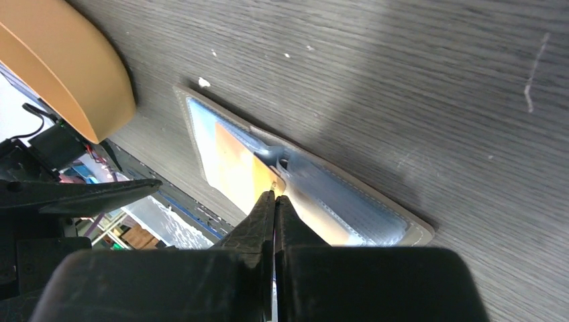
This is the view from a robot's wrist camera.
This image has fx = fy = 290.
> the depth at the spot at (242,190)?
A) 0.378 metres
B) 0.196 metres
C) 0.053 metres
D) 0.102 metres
B) 0.196 metres
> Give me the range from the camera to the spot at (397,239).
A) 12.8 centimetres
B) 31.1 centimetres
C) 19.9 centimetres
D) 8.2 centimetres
A) 12.8 centimetres
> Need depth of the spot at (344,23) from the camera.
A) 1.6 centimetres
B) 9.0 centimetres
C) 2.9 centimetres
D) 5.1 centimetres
B) 9.0 centimetres
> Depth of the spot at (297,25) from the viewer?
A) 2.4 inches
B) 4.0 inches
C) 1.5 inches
B) 4.0 inches
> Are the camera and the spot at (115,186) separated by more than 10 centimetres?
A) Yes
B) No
A) Yes
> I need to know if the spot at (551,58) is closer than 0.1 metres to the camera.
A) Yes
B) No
A) Yes
